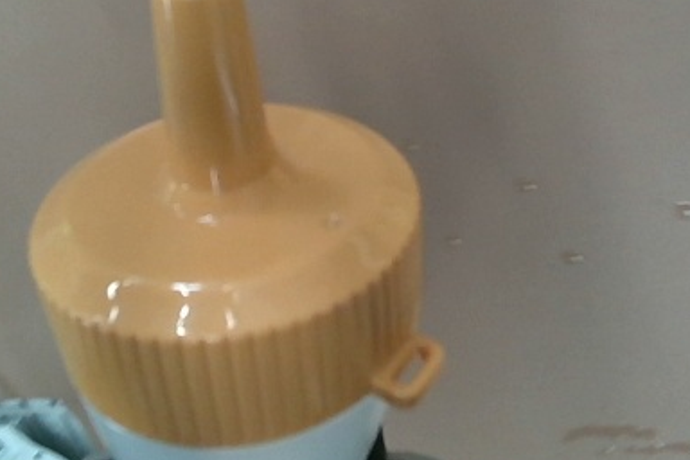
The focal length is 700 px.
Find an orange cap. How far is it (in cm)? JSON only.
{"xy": [227, 257], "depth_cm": 7.5}
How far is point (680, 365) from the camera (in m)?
0.422
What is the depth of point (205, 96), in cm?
7.7
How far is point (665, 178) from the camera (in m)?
0.373
